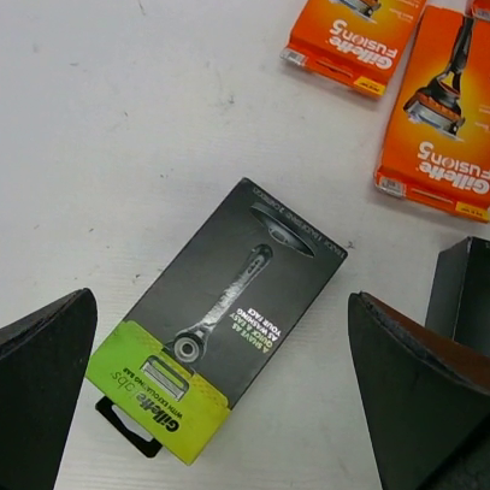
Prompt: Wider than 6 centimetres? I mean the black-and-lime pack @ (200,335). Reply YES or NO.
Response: YES

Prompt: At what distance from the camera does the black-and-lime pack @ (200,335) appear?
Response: Around 32.3 centimetres.

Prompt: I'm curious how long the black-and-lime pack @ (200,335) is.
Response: Somewhere around 17.9 centimetres.

